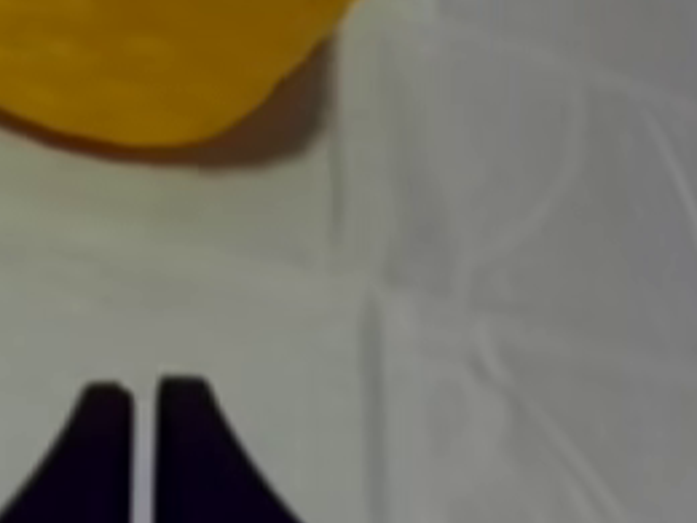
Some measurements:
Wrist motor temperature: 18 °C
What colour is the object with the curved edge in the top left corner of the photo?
It is a dark yellow or orange colour.

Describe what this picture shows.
Two dark gripper fingertips point at a creased, whitish sheet-like surface, with part of a rounded yellow-orange object at the top left.

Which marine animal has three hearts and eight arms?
An octopus

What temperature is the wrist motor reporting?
18 °C

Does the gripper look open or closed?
It looks almost closed, with only a narrow gap between its fingers.

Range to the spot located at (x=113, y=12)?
~12 inches

